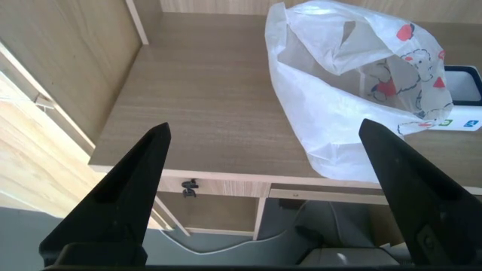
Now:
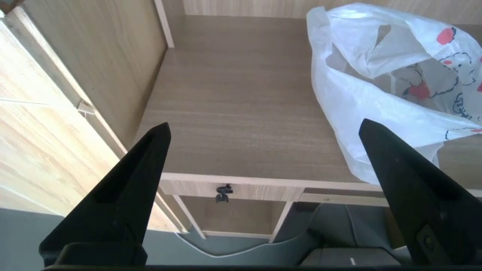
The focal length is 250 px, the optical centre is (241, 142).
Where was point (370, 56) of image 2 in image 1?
[337, 53]
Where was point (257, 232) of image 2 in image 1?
[239, 229]
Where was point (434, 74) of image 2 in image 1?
[398, 70]
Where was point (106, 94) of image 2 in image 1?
[69, 89]
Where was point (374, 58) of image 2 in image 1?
[341, 54]
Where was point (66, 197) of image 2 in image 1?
[45, 193]
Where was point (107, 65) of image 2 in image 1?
[69, 60]
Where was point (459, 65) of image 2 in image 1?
[420, 61]
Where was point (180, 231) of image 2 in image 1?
[164, 228]
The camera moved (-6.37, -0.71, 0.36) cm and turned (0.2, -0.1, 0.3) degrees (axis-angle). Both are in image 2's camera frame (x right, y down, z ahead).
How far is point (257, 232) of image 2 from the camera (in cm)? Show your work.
In image 1: (239, 229)
Lens distortion: small
Without the rotation = (239, 229) rotated by (-0.2, 0.1, -0.3) degrees = (240, 230)
Disparity in x = 240 - 257 = -17 px
Pixels from centre = 240 - 241 = -1 px
Depth = (focal length * move right - pixels from centre * move ahead) / disparity = (250 * (-6.37) - (-1) * 0.36) / (-17) = (-1592.5 - (-0.36)) / (-17) = -1592.14 / (-17) = 93.7 cm
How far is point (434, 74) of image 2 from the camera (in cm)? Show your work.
In image 1: (398, 70)
Lens distortion: small
Without the rotation = (398, 70) rotated by (-0.2, 0.1, -0.3) degrees = (398, 70)
Disparity in x = 398 - 434 = -36 px
Pixels from centre = 398 - 241 = 157 px
Depth = (focal length * move right - pixels from centre * move ahead) / disparity = (250 * (-6.37) - 157 * 0.36) / (-36) = (-1592.5 - 56.52) / (-36) = -1649.02 / (-36) = 45.8 cm
